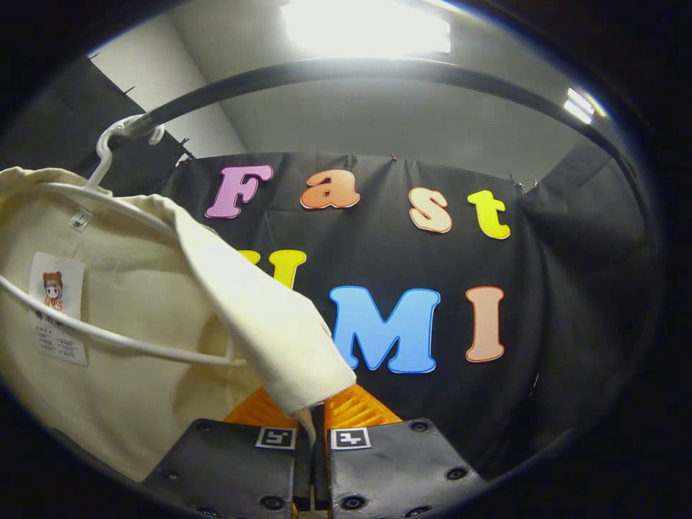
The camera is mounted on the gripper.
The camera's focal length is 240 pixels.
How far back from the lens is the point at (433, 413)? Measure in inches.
The camera is 19.8 in from the point at (433, 413).
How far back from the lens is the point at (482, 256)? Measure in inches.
The camera is 28.7 in from the point at (482, 256).
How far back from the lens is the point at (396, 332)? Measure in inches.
The camera is 24.2 in from the point at (396, 332).
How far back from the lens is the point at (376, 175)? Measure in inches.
The camera is 36.1 in from the point at (376, 175).
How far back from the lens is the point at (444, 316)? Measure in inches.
The camera is 25.0 in from the point at (444, 316).
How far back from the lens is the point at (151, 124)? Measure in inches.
The camera is 3.8 in from the point at (151, 124).
